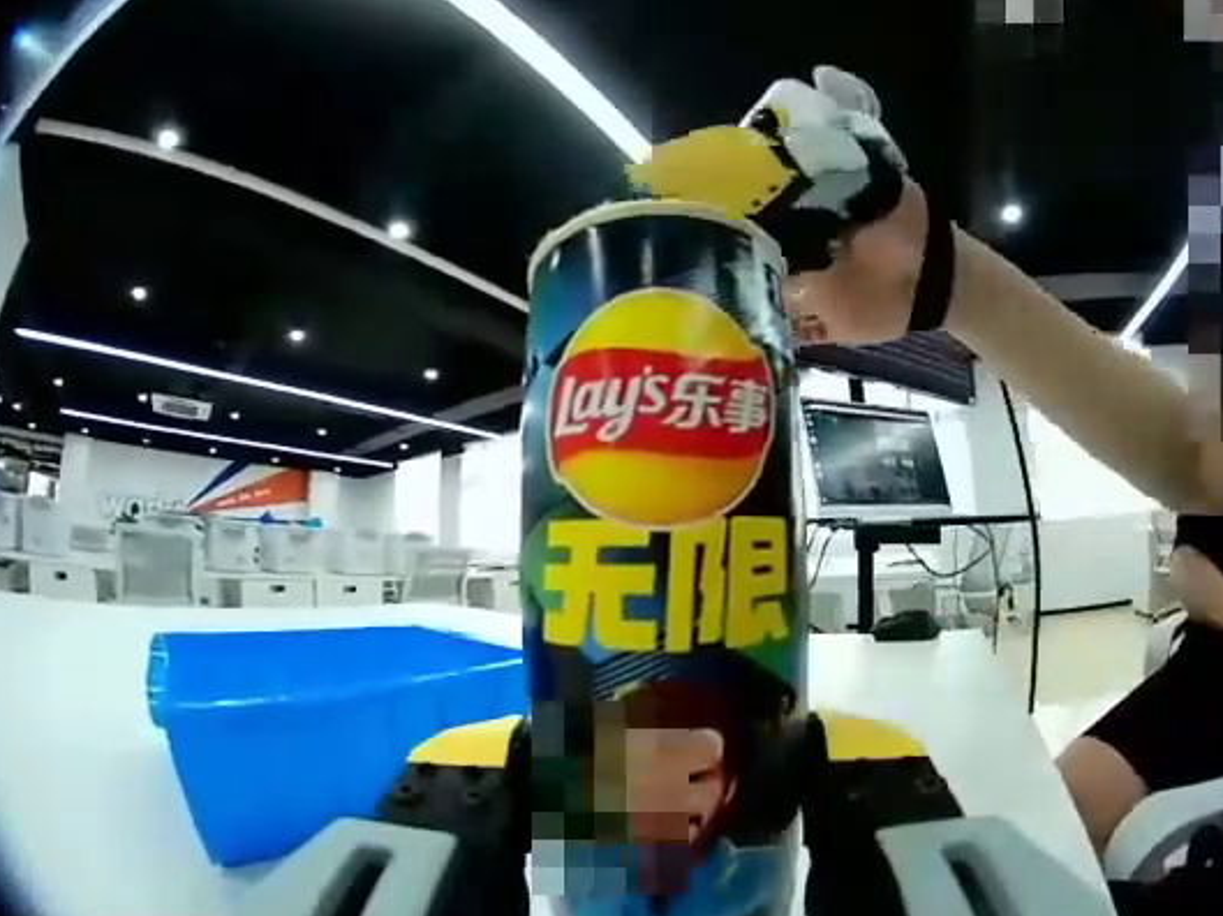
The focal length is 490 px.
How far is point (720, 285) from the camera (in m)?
0.09
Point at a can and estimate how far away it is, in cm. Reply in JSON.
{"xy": [664, 553], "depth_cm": 7.7}
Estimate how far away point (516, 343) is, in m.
4.24
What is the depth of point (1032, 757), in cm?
18.6
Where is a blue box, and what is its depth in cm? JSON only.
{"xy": [294, 727], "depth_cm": 12.8}
